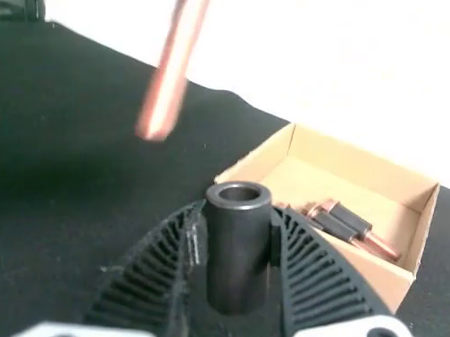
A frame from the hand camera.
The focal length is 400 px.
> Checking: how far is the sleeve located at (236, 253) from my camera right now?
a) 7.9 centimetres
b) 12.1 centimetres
b
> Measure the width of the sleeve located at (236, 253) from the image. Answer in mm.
19 millimetres
